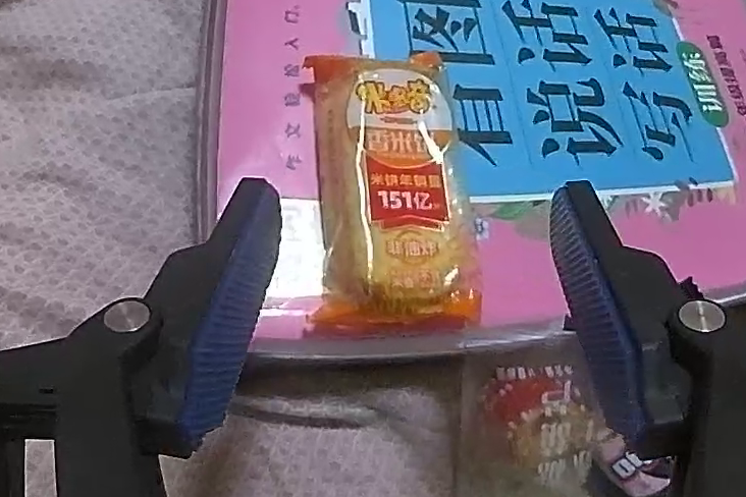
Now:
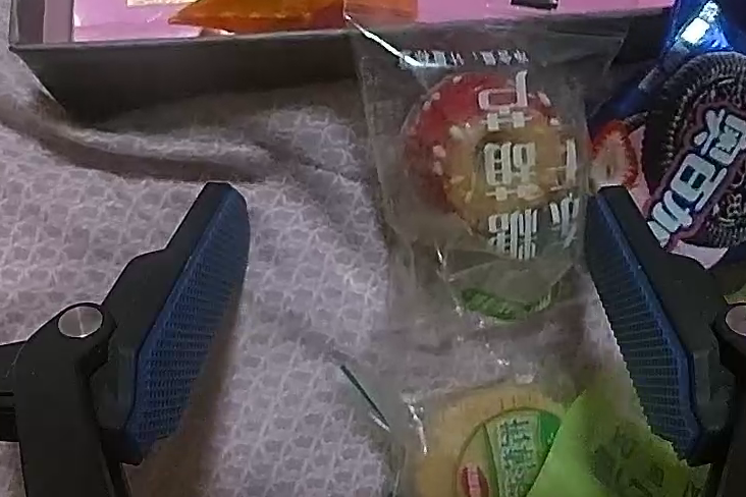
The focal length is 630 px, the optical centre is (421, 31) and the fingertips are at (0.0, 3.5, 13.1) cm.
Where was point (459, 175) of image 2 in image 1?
[521, 439]
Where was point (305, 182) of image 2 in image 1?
[398, 430]
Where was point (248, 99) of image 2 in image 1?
[363, 377]
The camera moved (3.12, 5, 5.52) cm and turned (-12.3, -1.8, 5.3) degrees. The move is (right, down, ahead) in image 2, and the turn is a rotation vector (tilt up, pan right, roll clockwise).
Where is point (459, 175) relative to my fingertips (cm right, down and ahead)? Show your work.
Same point in image 1: (521, 439)
Lens distortion: too large to triangulate
Estimated depth ≈ 10.6 cm
Right of the camera = (x − centre x) × depth / focal length = (459 − 421) × 10.6 / 630 = 0.6 cm
Down from the camera = (y − centre y) × depth / focal length = (175 − 31) × 10.6 / 630 = 2.4 cm
Offset = (right, down, depth) − fingertips = (0.6, 2.4, 10.6) − (0.0, 3.5, 13.1) = (0.6, -1.1, -2.5) cm
Between the fingers? maybe
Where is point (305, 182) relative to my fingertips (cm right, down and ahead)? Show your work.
Same point in image 1: (398, 430)
Lens distortion: noticeable, but triangulation still works here
With the camera's turn undone = (398, 430) rotated by (12.3, 1.8, -5.3) degrees = (447, 261)
Shift in x = 447 − 305 = 142 px
Pixels from centre = 447 − 421 = 26 px
Depth = (focal length × move right − pixels from centre × move ahead) / shift = (630 × 3.12 − 26 × 5.52) / 142 = (1965.6 − 143.52) / 142 = 1822.08 / 142 = 12.8 cm
Right of the camera ≈ -2.5 cm
Down from the camera ≈ 3.2 cm
Offset = (right, down, depth) − fingertips = (-2.5, 3.2, 12.8) − (0.0, 3.5, 13.1) = (-2.5, -0.3, -0.3) cm
Between the fingers? maybe
